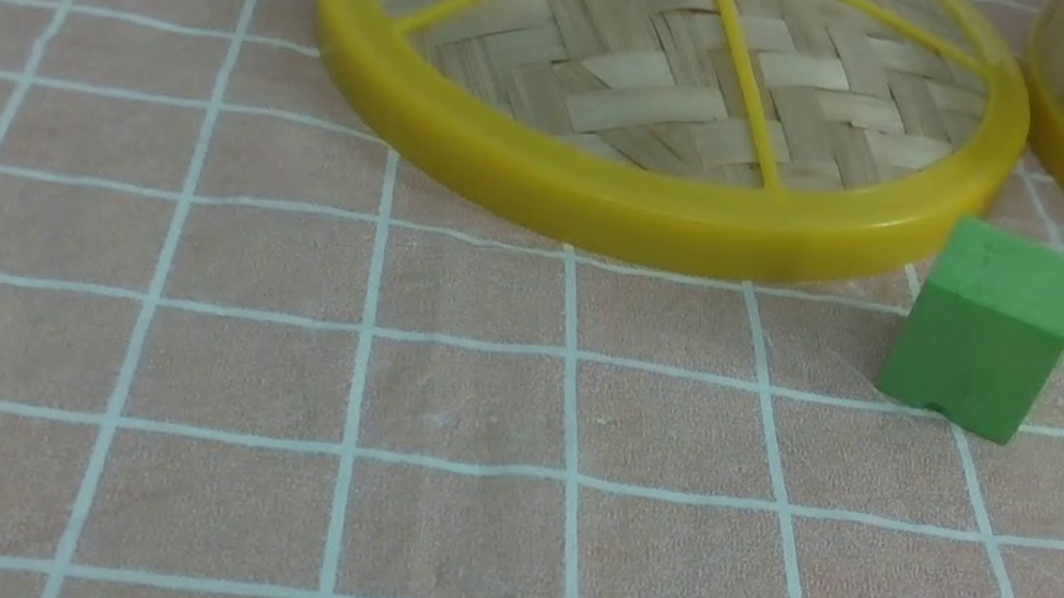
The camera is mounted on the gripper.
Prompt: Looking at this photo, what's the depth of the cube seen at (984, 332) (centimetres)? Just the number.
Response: 30.6

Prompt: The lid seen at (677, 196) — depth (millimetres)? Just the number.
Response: 340

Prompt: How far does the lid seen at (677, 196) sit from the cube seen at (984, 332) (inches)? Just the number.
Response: 3.3

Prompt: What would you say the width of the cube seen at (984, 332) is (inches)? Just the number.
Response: 1.4

